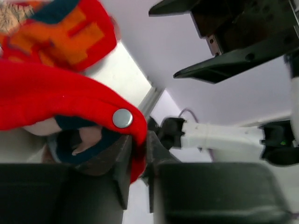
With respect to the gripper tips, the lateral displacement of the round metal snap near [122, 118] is 0.01 metres left.
